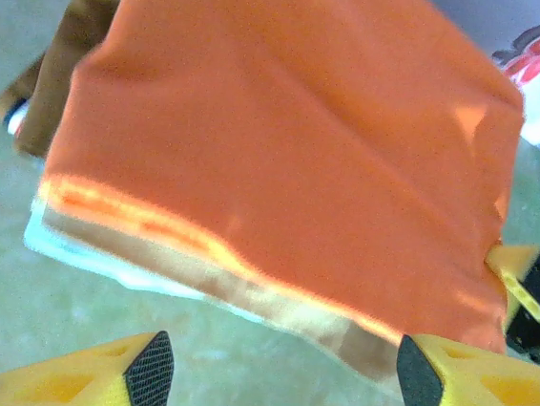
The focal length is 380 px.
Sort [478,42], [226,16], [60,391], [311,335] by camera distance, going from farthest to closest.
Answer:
[478,42]
[311,335]
[226,16]
[60,391]

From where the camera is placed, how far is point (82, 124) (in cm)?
13.3

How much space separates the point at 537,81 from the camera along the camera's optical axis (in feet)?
1.577

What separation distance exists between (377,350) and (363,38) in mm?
211

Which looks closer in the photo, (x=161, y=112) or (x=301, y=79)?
(x=161, y=112)

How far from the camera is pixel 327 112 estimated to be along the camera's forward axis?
220 mm

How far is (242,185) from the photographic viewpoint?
166 millimetres

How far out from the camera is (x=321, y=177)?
201mm

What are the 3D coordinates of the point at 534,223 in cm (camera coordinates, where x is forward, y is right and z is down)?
(55.1, 40.2, 3.0)

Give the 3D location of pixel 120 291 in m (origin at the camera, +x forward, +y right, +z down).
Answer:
(0.293, -0.116, 0.069)

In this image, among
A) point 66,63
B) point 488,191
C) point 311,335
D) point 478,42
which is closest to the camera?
point 66,63

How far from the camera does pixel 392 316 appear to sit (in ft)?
0.648

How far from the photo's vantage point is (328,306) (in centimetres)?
17.3

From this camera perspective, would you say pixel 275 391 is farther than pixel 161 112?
Yes

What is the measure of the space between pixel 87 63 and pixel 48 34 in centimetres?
20.9

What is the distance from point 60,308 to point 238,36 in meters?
0.226

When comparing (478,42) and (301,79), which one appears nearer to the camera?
(301,79)

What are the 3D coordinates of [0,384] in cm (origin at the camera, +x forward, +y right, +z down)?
(6.6, -4.7, 3.2)

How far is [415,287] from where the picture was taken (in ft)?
0.719

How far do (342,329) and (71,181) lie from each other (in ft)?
0.672

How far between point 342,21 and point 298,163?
0.100m

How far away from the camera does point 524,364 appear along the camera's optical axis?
0.070 m

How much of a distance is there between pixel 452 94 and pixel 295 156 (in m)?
0.163
